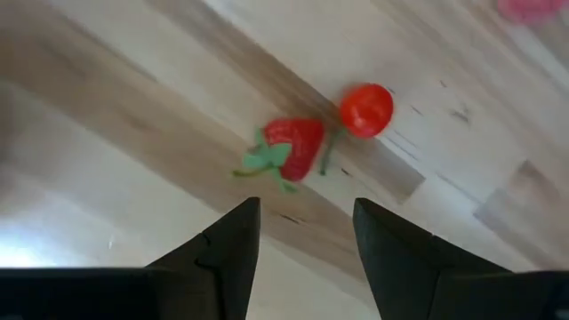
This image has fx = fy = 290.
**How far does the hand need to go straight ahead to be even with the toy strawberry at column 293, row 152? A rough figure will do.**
0.05m.

